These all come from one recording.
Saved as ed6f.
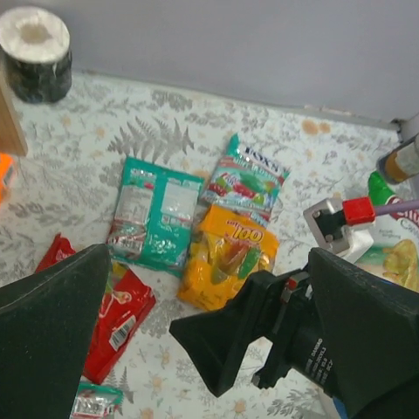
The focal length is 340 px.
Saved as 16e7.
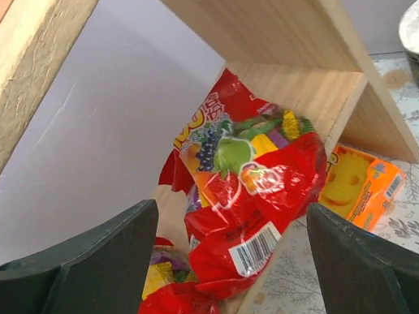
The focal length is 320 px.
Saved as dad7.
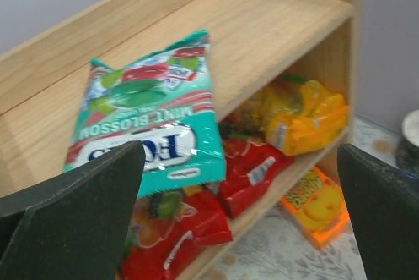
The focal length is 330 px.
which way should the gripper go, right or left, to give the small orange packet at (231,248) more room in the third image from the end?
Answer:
left
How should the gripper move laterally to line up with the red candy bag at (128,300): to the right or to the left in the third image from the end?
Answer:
left
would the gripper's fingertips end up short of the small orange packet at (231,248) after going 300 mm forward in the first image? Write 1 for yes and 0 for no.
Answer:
0
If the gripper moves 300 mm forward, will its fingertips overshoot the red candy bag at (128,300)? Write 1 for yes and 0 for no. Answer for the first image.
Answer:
1
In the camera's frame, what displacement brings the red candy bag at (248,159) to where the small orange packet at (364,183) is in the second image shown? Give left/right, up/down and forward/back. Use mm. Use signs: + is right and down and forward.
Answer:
[161, 25, 184]
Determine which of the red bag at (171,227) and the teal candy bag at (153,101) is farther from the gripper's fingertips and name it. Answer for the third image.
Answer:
red bag
